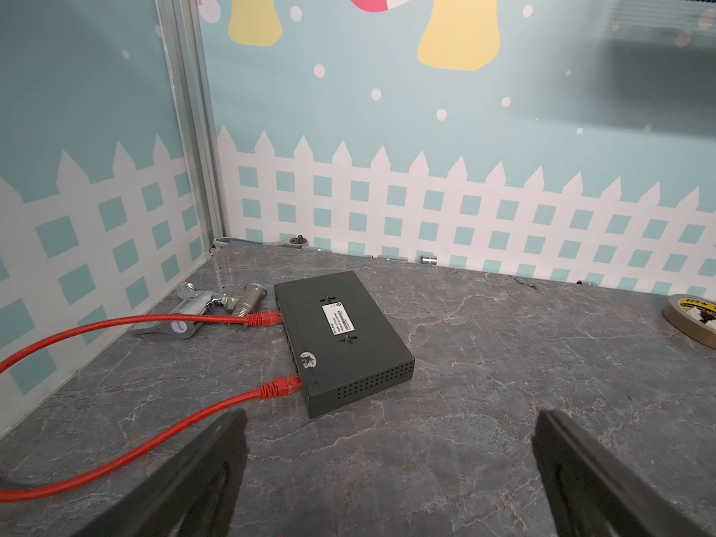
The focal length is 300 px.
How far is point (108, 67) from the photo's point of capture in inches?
13.12

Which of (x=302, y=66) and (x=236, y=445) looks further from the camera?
(x=302, y=66)

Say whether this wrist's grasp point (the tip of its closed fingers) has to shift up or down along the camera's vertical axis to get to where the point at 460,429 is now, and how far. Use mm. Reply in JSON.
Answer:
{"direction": "down", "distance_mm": 77}

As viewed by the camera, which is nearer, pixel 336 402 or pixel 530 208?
pixel 336 402

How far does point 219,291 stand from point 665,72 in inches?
25.10

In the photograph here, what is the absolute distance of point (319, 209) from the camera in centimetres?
49.9

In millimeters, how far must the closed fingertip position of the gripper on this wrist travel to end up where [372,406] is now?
176

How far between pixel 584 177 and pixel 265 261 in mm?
494

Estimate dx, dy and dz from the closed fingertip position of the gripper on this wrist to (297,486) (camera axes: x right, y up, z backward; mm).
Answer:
(-49, -89, -114)

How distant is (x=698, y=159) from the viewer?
38.7cm

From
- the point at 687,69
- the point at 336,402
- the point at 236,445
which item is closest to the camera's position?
the point at 236,445

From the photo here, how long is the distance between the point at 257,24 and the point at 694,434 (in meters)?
0.637

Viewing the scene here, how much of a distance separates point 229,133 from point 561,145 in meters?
0.492

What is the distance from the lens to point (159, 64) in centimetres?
39.5

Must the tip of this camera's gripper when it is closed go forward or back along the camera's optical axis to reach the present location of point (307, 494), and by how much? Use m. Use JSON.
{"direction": "forward", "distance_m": 0.110}

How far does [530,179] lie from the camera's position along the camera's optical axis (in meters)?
0.432

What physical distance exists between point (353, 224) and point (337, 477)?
35.4 centimetres

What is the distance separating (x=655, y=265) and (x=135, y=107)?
30.91 inches

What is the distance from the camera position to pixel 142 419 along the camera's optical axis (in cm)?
24.8

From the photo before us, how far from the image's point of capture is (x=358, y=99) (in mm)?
420

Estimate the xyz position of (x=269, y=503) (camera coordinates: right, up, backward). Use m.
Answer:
(-0.055, -0.140, -0.202)

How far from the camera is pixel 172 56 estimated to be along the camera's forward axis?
1.312 ft

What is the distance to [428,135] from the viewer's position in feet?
1.400

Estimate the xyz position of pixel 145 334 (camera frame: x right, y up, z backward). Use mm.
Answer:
(-209, -61, -323)

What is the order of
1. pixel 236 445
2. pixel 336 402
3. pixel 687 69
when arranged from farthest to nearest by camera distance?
1. pixel 687 69
2. pixel 336 402
3. pixel 236 445

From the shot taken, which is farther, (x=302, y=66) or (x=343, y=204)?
(x=343, y=204)

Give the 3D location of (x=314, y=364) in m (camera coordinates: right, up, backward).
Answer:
(-0.035, -0.076, -0.263)
